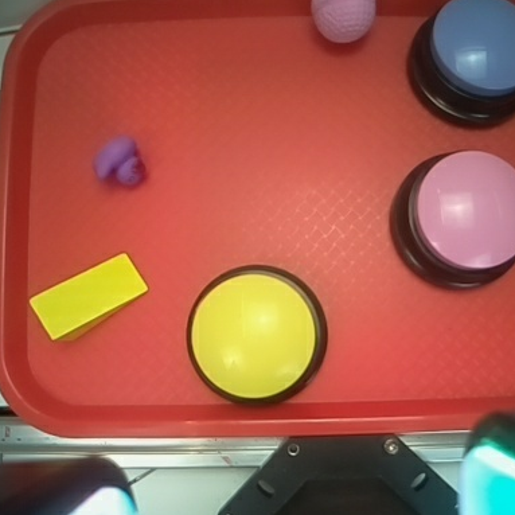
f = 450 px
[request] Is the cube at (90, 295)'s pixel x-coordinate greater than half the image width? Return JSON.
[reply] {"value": "no"}
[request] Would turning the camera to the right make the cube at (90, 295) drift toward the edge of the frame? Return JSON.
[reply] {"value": "yes"}
